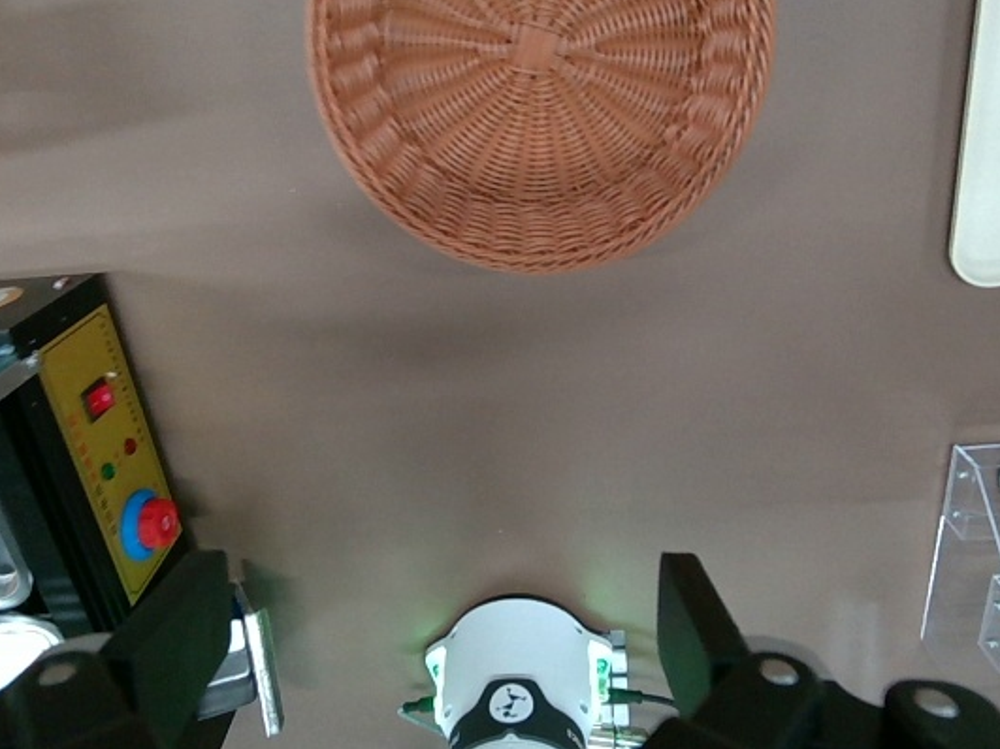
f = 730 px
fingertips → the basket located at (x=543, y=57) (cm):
41.5
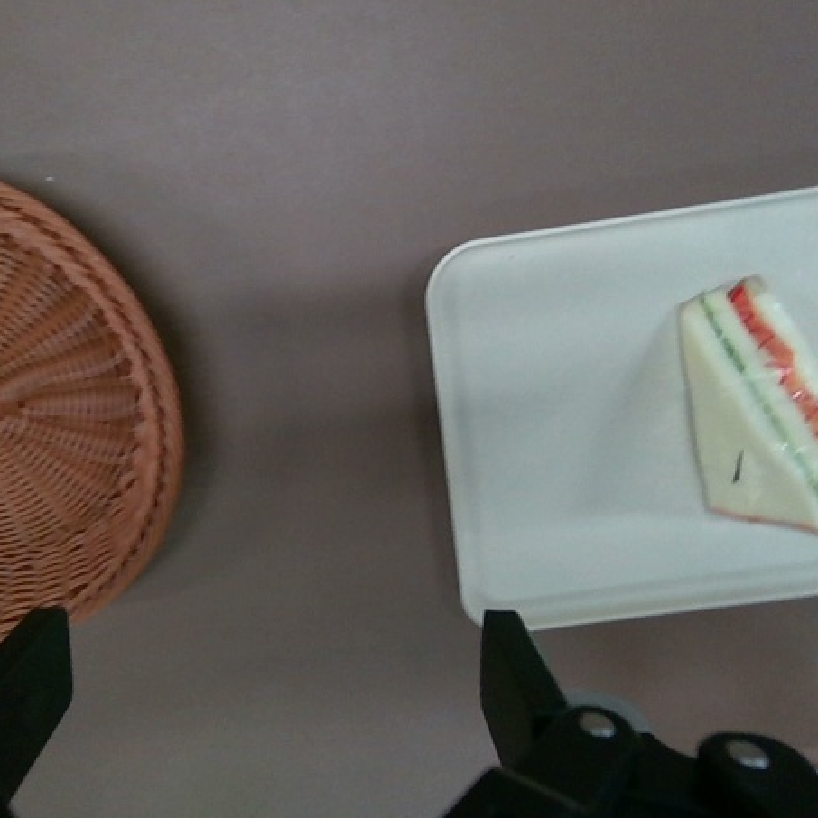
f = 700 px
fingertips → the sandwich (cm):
32.4
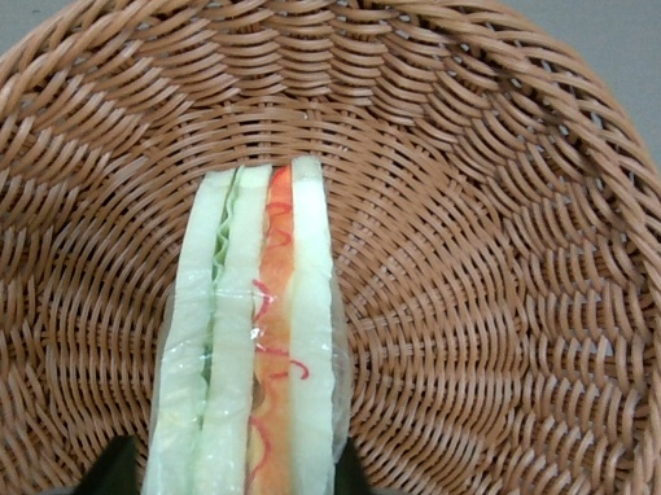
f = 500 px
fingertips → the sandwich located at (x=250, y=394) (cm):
3.8
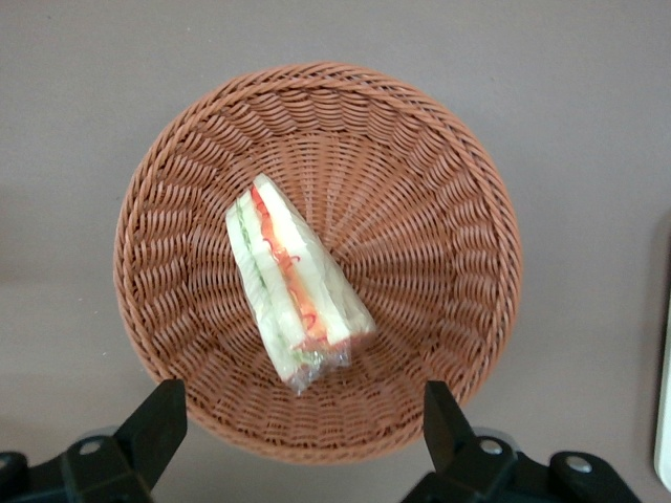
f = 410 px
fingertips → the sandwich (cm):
8.8
